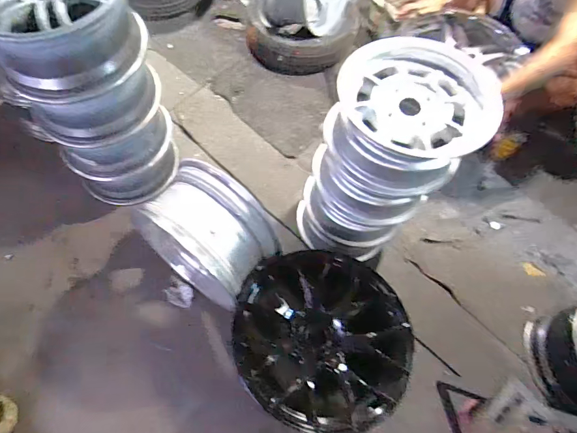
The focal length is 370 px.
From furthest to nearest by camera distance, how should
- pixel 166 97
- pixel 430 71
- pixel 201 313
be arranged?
pixel 166 97 → pixel 201 313 → pixel 430 71

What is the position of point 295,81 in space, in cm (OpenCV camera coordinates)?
(1.5, -60.2, 169.5)

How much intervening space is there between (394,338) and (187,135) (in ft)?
3.848

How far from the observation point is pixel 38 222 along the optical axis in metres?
1.344

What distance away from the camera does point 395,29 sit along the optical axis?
158.5 centimetres

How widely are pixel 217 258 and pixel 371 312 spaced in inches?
18.97

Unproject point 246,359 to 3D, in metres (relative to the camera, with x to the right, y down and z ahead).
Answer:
(-0.124, 0.408, 1.028)

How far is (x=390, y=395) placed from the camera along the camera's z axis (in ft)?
3.423

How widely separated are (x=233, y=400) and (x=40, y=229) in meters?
0.994

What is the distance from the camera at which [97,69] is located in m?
0.958

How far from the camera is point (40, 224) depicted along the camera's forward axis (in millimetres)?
1347

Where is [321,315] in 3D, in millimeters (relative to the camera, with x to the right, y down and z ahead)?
(91, 304, 1148)

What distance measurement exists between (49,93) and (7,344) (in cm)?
87.5

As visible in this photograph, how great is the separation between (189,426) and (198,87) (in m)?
1.426

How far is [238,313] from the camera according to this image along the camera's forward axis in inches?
42.13

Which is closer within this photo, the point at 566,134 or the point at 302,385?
the point at 302,385

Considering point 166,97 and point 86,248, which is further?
point 166,97

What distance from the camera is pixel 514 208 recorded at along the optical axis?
1427 millimetres

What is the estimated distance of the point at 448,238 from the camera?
145.1cm

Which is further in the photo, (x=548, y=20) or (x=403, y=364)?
(x=548, y=20)

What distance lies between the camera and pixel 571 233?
140.9 centimetres

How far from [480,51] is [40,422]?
196.0 cm

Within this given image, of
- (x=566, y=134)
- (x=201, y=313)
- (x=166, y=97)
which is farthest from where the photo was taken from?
(x=166, y=97)
